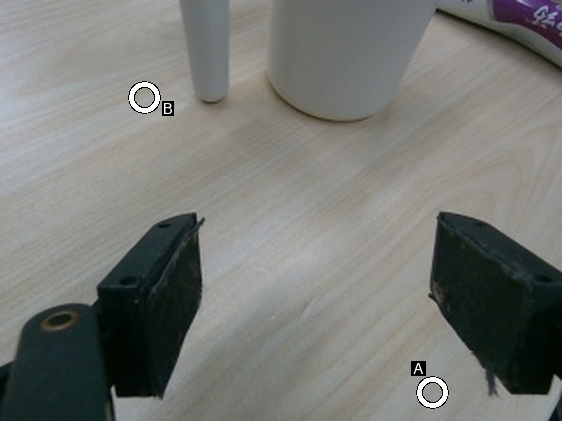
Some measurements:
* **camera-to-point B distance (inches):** 7
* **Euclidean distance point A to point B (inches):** 7
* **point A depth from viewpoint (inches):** 5
